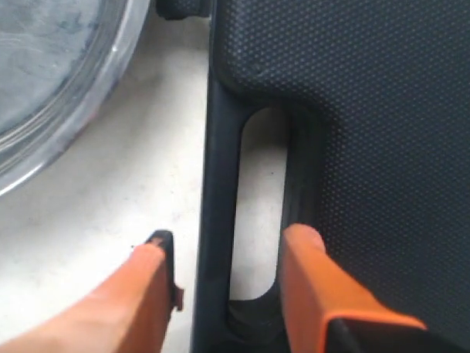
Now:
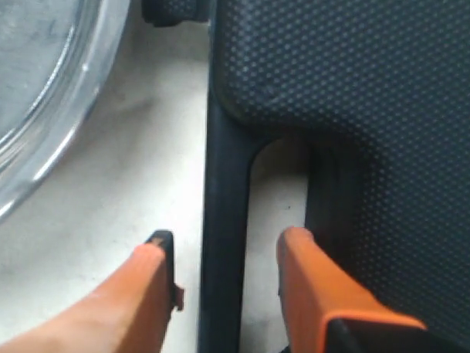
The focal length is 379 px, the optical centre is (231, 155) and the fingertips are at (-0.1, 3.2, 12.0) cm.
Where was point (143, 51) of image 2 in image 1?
[154, 40]
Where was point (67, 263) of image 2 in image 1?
[85, 215]
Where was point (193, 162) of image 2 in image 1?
[193, 132]
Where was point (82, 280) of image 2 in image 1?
[98, 230]
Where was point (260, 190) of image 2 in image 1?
[249, 156]
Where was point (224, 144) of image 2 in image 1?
[221, 112]
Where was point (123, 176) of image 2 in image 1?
[134, 144]
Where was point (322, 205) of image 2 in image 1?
[297, 164]
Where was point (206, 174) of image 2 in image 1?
[206, 140]
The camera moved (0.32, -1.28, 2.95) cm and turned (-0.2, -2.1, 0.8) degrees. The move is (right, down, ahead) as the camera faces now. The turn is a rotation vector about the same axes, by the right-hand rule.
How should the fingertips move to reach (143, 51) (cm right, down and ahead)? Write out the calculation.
In image 1: (154, 40)
Lens distortion: small
With the camera's turn undone = (154, 40) rotated by (0.2, 2.1, -0.8) degrees = (167, 40)
Shift in x = 167 − 143 = 24 px
Pixels from centre = 167 − 231 = -64 px
Depth = (focal length × move right − pixels from centre × move ahead) / shift = (379 × 0.32 − (-64) × 2.95) / 24 = (121.28 − (-188.8)) / 24 = 310.08 / 24 = 12.9 cm
Right of the camera = (x − centre x) × depth / focal length = (143 − 231) × 12.9 / 379 = -3.0 cm
Down from the camera = (y − centre y) × depth / focal length = (51 − 155) × 12.9 / 379 = -3.5 cm
Offset = (right, down, depth) − fingertips = (-3.0, -3.5, 12.9) − (-0.1, 3.2, 12.0) = (-2.9, -6.7, 0.9) cm
Between the fingers? no
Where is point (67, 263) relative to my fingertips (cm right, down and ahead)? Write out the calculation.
In image 1: (85, 215)
Lens distortion: small
With the camera's turn undone = (85, 215) rotated by (0.2, 2.1, -0.8) degrees = (102, 215)
Shift in y = 215 − 263 = -48 px
Pixels from centre = 215 − 155 = 60 px
Depth = (focal length × move down − pixels from centre × move ahead) / shift = (379 × (-1.28) − 60 × 2.95) / (-48) = (-485.12 − 177) / (-48) = -662.12 / (-48) = 13.8 cm
Right of the camera = (x − centre x) × depth / focal length = (67 − 231) × 13.8 / 379 = -6.0 cm
Down from the camera = (y − centre y) × depth / focal length = (263 − 155) × 13.8 / 379 = 3.9 cm
Offset = (right, down, depth) − fingertips = (-6.0, 3.9, 13.8) − (-0.1, 3.2, 12.0) = (-5.9, 0.7, 1.8) cm
Between the fingers? no
